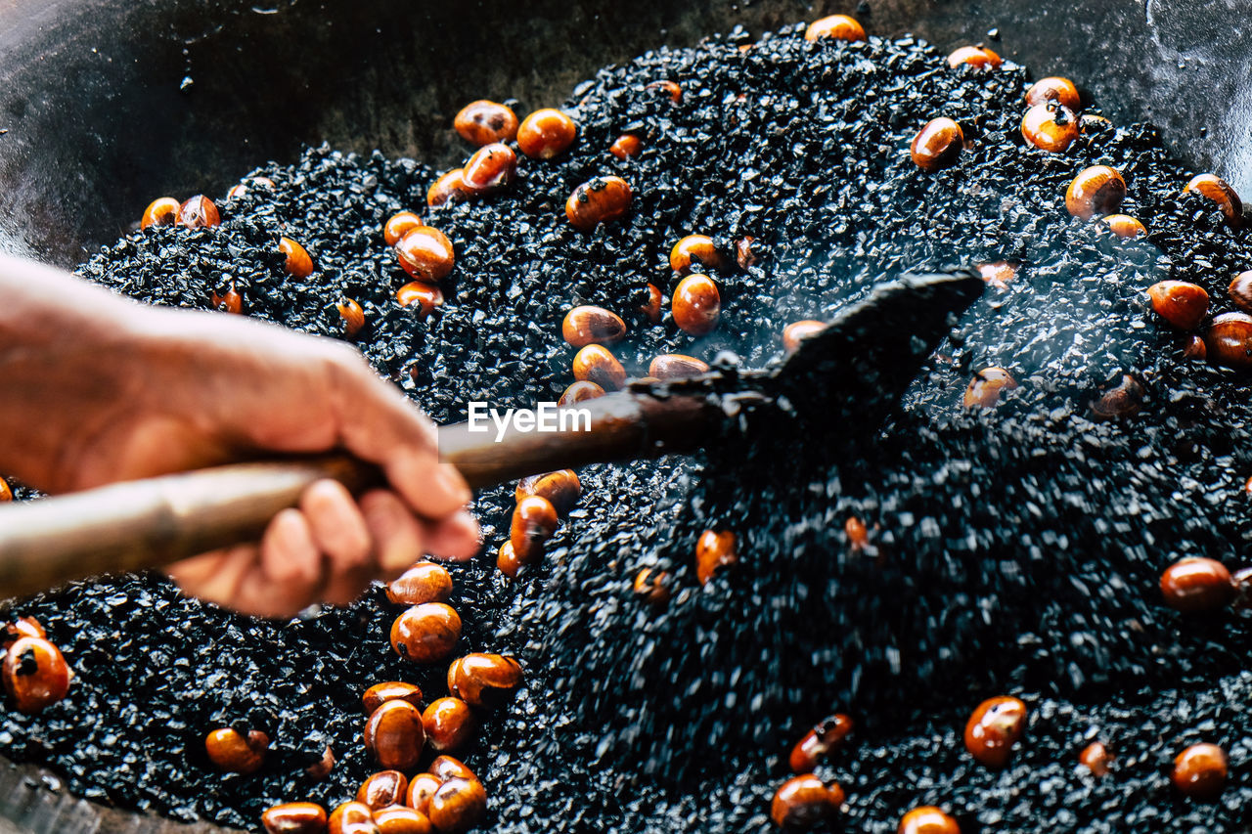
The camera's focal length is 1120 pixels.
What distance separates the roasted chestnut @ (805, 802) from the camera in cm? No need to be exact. About 42 cm.
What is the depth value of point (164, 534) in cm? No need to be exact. About 33 cm.
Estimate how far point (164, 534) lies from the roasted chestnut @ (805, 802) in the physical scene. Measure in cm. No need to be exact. About 25 cm.
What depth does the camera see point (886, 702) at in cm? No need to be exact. About 44 cm.
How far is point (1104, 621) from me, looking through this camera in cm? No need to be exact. About 44 cm.
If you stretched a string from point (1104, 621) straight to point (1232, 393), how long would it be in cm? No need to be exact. About 14 cm.
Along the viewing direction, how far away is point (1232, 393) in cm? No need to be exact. About 51 cm.
